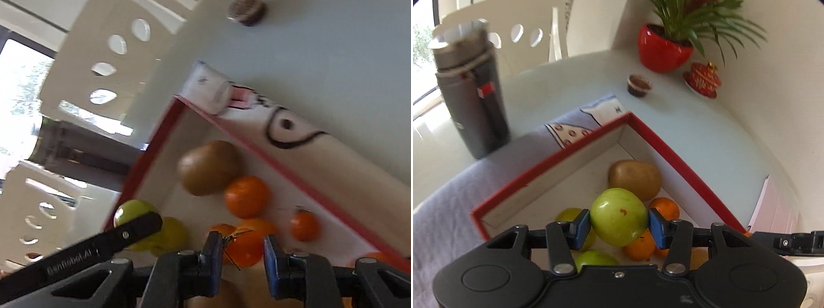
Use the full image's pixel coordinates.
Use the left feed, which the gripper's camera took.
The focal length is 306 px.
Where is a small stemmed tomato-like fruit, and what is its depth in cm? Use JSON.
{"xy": [303, 225], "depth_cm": 23.3}
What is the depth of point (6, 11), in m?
0.678
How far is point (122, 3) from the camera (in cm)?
55.9
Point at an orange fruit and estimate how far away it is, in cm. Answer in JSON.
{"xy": [246, 247], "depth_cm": 24.3}
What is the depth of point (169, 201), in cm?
37.0
